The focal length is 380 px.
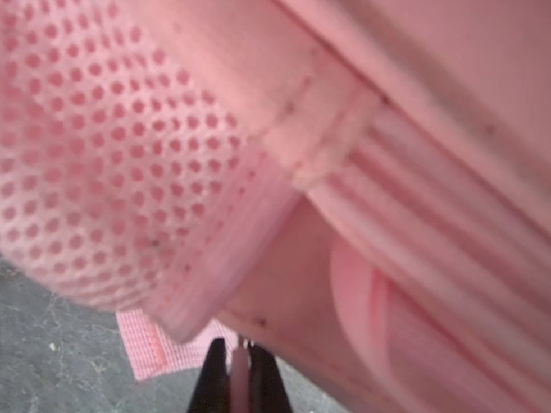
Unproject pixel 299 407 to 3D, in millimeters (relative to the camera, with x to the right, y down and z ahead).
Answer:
(6, 57, 129)

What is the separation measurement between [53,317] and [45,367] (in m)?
0.022

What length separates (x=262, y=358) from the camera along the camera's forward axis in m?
0.088

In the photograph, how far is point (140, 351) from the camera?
140 mm

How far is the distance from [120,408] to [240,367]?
89 mm

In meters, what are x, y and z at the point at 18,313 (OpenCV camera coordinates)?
(-0.106, 0.040, 0.152)

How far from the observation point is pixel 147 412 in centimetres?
14.6

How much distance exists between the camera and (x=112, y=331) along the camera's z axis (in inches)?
5.57

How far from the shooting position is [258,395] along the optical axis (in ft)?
0.264

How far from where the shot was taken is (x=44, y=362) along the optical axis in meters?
0.154

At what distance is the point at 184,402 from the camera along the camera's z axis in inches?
5.51

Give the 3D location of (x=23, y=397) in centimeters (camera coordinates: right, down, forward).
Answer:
(-10.7, 7.4, 16.1)

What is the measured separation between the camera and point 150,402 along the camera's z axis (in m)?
0.144

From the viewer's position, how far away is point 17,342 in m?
0.155
